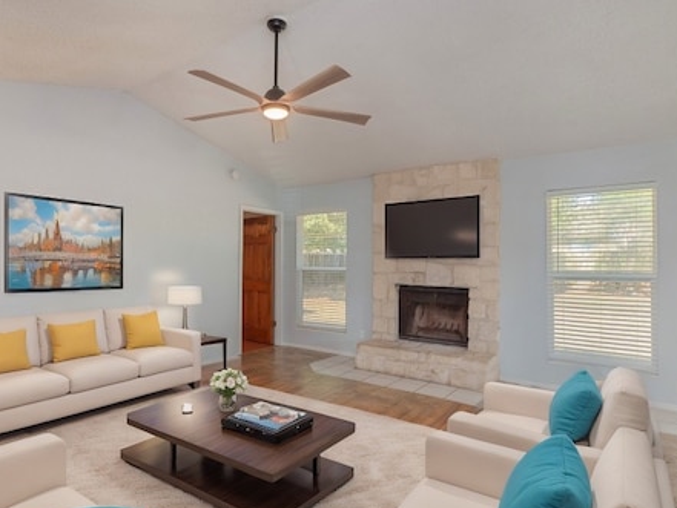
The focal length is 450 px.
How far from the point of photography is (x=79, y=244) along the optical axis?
4.53 meters

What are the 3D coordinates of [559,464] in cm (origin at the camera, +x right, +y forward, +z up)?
(69, 147, -67)

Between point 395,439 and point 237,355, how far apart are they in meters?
3.35

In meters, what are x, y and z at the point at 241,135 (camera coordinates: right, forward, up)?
(-1.23, 5.62, 1.48)

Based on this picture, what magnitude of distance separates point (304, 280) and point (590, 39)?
4.74 m

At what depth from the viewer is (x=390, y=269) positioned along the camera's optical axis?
19.9ft

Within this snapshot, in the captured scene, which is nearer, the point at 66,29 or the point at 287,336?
the point at 66,29

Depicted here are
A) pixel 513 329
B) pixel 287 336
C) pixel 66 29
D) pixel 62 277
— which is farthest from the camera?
pixel 287 336

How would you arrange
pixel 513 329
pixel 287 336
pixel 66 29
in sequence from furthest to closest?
pixel 287 336 → pixel 513 329 → pixel 66 29

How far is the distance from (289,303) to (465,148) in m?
3.53

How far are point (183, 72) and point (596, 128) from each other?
399 cm

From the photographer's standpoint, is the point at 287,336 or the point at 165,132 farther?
the point at 287,336

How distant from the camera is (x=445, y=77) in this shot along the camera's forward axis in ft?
13.2

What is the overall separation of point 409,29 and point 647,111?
7.36ft

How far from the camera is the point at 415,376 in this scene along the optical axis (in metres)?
5.31

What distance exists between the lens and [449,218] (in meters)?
5.56

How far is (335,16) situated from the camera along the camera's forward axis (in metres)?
3.46

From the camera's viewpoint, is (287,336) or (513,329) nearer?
(513,329)

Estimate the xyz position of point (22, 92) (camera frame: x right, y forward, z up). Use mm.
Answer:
(-3007, 4093, 1528)

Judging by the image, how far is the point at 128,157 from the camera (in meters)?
4.98

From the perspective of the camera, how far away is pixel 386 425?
3.76 meters

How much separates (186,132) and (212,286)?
6.60ft

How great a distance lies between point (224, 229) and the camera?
6.11 meters
